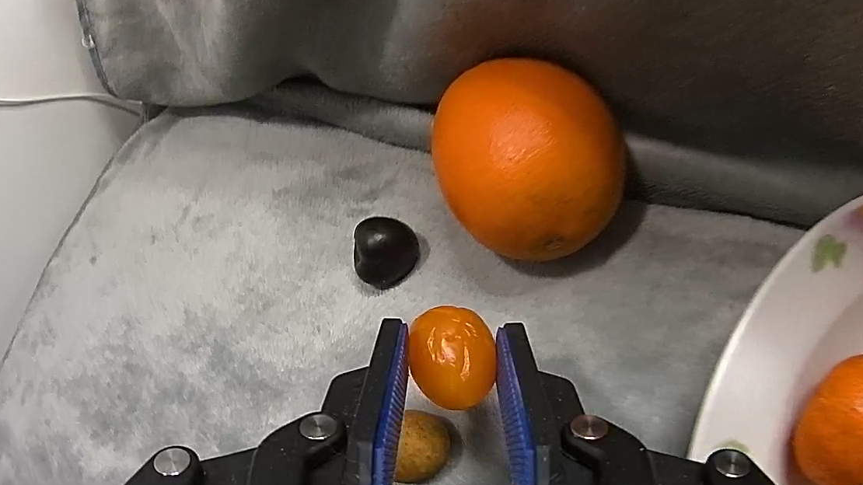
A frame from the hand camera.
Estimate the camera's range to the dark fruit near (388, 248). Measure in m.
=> Approximately 0.178 m.
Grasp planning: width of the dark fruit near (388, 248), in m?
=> It's about 0.025 m across.
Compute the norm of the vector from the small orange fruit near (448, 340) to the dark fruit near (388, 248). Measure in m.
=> Roughly 0.068 m in a straight line.
